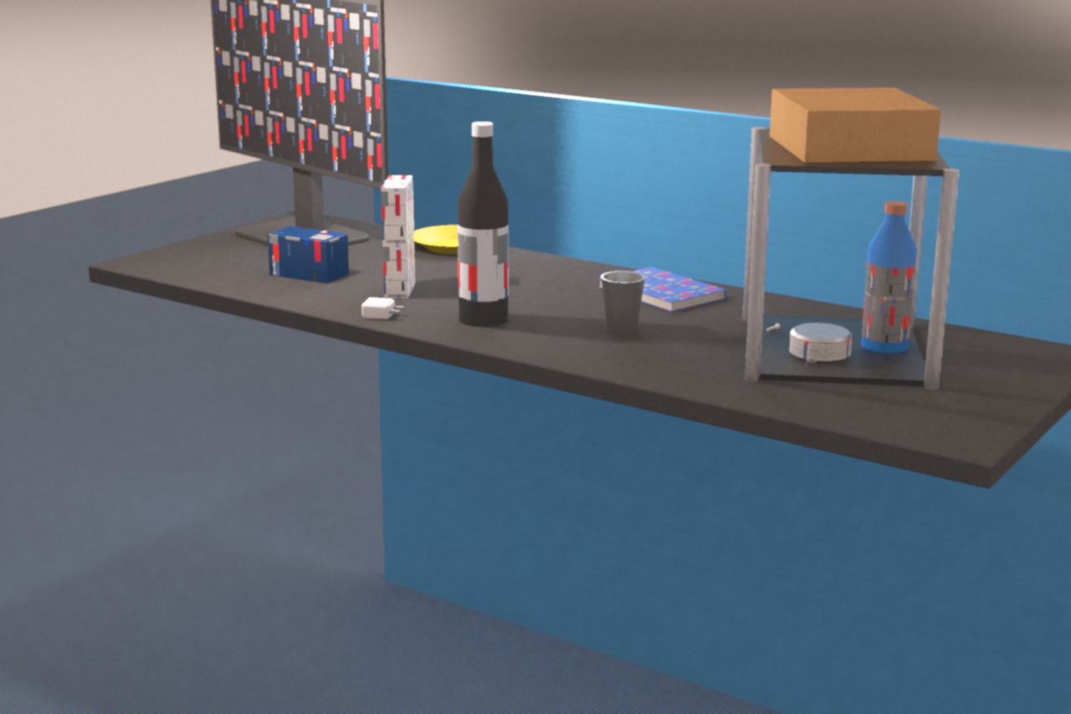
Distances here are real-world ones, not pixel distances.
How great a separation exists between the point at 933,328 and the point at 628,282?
486 millimetres

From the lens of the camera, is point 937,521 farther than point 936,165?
Yes

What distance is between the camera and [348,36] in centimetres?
259.7

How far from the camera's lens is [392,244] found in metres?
2.424

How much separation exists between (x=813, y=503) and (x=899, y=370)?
0.785m

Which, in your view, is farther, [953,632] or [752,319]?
[953,632]

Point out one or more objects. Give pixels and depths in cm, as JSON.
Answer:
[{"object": "cup", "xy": [622, 299], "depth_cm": 226.4}, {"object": "can", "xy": [821, 342], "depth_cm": 211.2}]

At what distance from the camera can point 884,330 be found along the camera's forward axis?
2.161m

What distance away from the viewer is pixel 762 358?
2145 mm

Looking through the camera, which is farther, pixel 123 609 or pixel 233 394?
pixel 233 394

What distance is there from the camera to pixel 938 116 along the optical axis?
200.4 centimetres

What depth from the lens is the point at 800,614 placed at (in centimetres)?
291.9

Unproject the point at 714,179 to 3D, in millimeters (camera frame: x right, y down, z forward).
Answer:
(324, -322, 2780)

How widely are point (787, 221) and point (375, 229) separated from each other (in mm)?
770

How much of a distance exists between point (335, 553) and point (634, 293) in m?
1.638

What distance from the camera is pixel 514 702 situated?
3.033 m

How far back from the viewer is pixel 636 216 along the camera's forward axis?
289.5 cm

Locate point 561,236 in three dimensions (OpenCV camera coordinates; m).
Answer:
(0.050, -0.237, 3.005)
